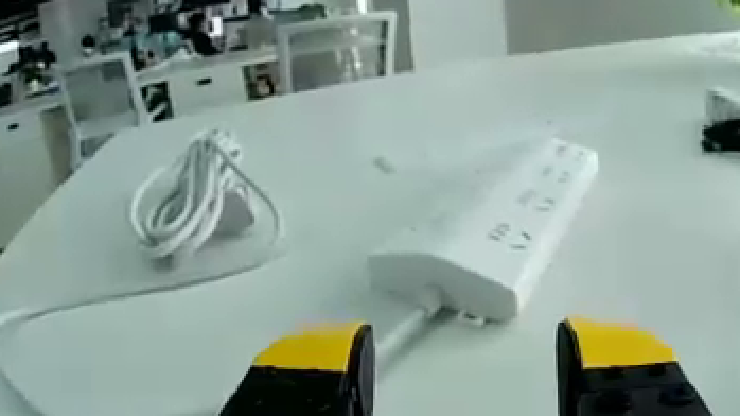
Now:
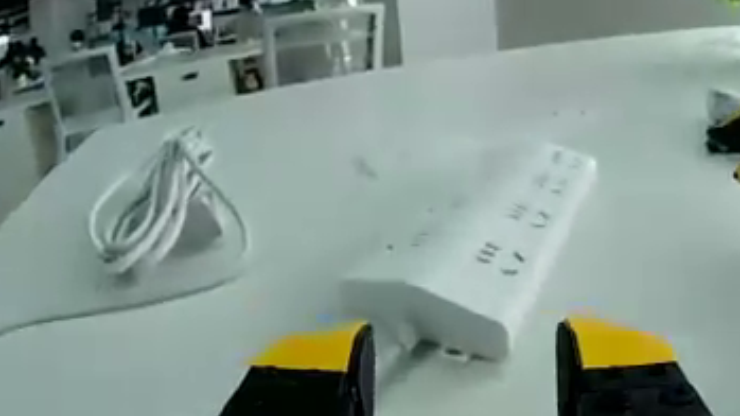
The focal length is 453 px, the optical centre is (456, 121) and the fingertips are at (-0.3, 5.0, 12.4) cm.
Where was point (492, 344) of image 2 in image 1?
[504, 308]
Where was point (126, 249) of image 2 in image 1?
[167, 236]
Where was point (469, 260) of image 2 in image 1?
[483, 236]
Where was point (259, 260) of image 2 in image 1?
[292, 243]
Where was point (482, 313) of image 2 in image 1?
[495, 279]
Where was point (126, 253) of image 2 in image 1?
[167, 239]
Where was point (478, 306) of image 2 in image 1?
[491, 274]
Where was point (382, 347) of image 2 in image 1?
[407, 313]
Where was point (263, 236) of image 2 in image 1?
[295, 223]
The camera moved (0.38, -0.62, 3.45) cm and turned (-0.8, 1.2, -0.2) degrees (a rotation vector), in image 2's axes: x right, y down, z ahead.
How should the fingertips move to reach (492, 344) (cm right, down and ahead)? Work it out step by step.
In image 1: (504, 308)
Lens distortion: too large to triangulate
Estimated depth ≈ 17.6 cm
Right of the camera ≈ 1.5 cm
Down from the camera ≈ 9.5 cm
Offset = (right, down, depth) − fingertips = (1.5, 9.5, 17.6) − (-0.3, 5.0, 12.4) = (1.8, 4.5, 5.2) cm
Between the fingers? no
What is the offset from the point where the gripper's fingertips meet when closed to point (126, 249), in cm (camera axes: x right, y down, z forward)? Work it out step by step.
In image 1: (167, 236)
Lens distortion: too large to triangulate
Estimated depth ≈ 21.8 cm
Right of the camera ≈ -20.5 cm
Down from the camera ≈ 7.9 cm
Offset = (right, down, depth) − fingertips = (-20.5, 7.9, 21.8) − (-0.3, 5.0, 12.4) = (-20.2, 2.9, 9.4) cm
Between the fingers? no
